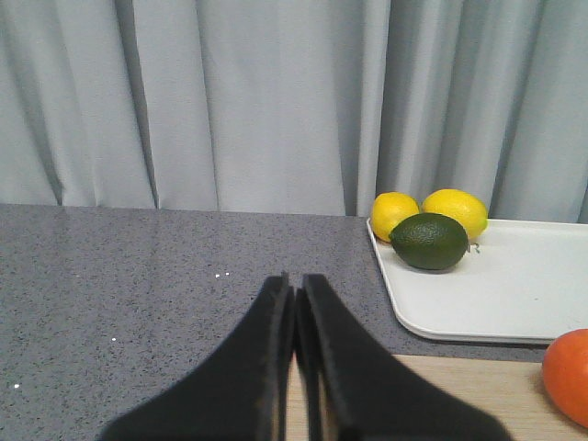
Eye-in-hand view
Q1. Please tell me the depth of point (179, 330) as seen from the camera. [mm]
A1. 418mm.

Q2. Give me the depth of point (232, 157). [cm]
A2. 65.2cm.

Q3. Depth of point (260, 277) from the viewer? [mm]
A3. 510mm.

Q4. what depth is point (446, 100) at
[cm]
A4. 66.9cm.

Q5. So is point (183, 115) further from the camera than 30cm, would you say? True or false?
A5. True.

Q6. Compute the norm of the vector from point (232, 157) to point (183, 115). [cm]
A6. 9.0cm.

